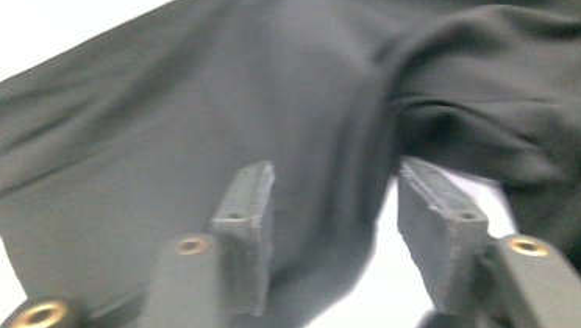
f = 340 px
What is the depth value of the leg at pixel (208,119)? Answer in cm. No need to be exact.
I'd estimate 17 centimetres.

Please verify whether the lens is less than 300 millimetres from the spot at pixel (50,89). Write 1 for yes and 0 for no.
1

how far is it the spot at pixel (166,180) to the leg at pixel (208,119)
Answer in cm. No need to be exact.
Just about 4 centimetres.

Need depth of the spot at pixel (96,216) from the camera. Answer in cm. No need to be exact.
Approximately 15 centimetres.

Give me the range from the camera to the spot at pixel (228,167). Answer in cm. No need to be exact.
I'd say 15 centimetres.

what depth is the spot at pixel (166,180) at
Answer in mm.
154 millimetres from the camera.

